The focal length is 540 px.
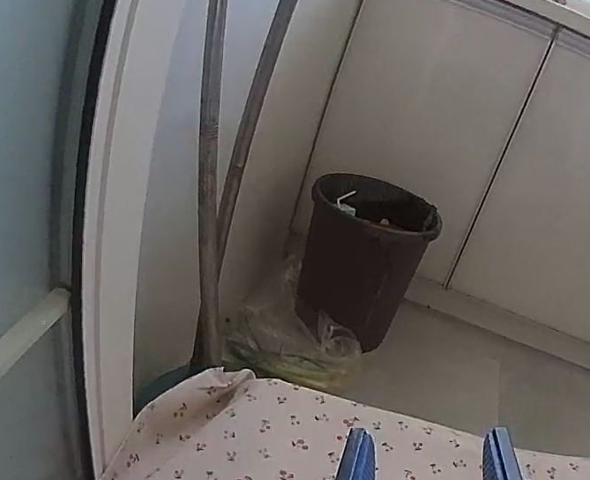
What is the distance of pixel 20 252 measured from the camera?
287 millimetres

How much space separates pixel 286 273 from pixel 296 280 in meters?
0.04

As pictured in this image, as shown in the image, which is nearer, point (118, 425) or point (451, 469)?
point (118, 425)

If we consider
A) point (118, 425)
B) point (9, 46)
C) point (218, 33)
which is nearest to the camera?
point (9, 46)

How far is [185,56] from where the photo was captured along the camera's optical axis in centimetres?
55.2

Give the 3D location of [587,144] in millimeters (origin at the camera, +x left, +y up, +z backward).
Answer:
(-592, 216, -1002)

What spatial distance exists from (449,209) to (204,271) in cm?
74.1

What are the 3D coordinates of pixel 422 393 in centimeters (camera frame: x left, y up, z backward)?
(-24.7, -30.0, -101.9)

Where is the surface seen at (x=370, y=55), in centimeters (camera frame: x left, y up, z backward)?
(-14.4, 39.5, -110.9)

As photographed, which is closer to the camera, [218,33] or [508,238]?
[218,33]

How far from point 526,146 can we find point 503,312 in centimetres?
40.5

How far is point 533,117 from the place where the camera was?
102.9 cm

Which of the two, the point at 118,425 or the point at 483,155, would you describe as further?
the point at 483,155

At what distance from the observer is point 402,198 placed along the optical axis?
113.2 centimetres

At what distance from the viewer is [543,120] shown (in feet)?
3.35

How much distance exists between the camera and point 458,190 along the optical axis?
1141mm

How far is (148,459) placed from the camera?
456mm

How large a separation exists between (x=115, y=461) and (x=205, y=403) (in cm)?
12.3

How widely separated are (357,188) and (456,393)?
18.60 inches

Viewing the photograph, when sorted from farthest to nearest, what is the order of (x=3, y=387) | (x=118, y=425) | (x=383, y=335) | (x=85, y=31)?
(x=383, y=335) → (x=118, y=425) → (x=3, y=387) → (x=85, y=31)

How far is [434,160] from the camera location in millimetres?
1137

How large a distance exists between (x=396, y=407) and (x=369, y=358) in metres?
0.14

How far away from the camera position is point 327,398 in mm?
574
